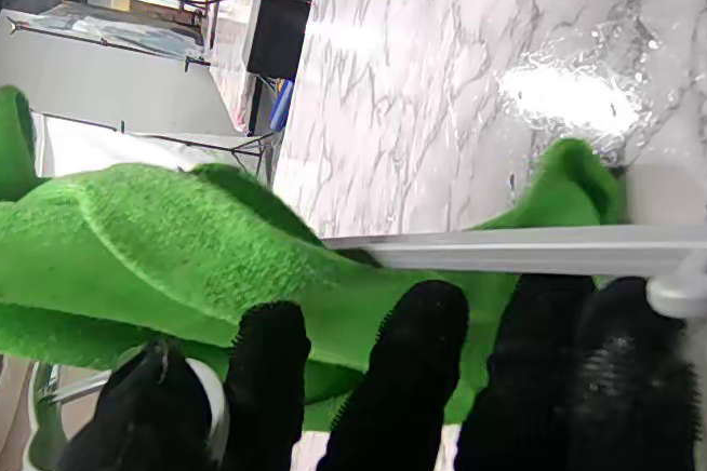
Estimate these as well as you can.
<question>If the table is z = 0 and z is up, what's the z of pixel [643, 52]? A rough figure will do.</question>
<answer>0 centimeters.</answer>
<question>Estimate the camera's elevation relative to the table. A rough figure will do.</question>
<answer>17 centimeters.</answer>
